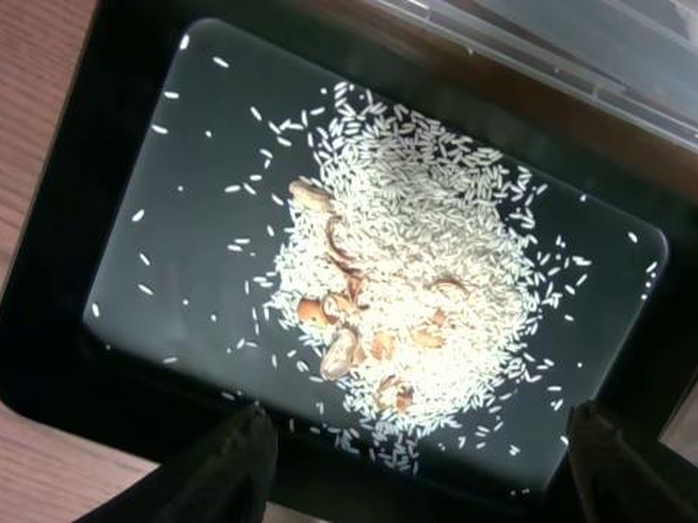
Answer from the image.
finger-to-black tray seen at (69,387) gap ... 18.8 centimetres
